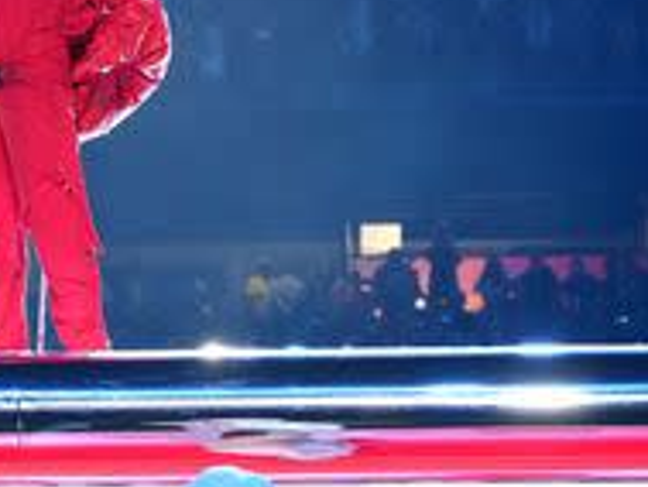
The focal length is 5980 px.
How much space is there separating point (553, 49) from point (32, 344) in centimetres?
1146

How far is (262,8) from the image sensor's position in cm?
3040

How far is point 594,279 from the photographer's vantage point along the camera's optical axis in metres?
29.3

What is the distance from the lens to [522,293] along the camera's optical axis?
1132 inches

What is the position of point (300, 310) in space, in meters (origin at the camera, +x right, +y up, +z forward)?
(-0.12, -0.32, 28.78)

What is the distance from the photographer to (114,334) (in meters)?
29.4

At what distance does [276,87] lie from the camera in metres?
30.2

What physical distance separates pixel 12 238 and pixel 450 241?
13014mm

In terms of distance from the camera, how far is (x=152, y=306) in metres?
29.7

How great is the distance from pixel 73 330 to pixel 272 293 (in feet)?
42.8

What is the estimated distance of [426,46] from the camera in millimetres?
30437

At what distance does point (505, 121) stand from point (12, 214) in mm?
13728

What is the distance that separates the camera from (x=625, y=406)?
15.0m

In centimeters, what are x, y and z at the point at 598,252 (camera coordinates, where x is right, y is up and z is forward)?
(149, -5, 3254)

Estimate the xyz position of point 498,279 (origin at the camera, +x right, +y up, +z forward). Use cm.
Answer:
(85, -17, 2901)

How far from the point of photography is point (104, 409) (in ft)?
48.9
